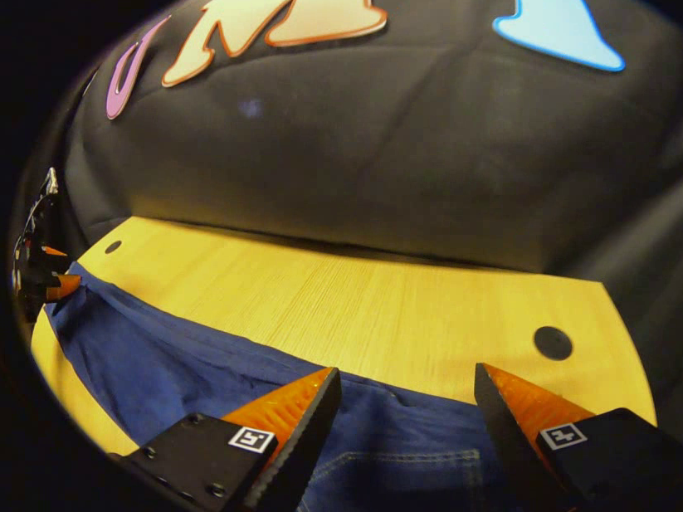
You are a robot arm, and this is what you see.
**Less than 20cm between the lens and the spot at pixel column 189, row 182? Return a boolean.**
False

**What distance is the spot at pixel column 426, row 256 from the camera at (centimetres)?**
About 35.4cm from the camera.

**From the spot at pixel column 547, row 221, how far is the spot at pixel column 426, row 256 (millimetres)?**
~177mm

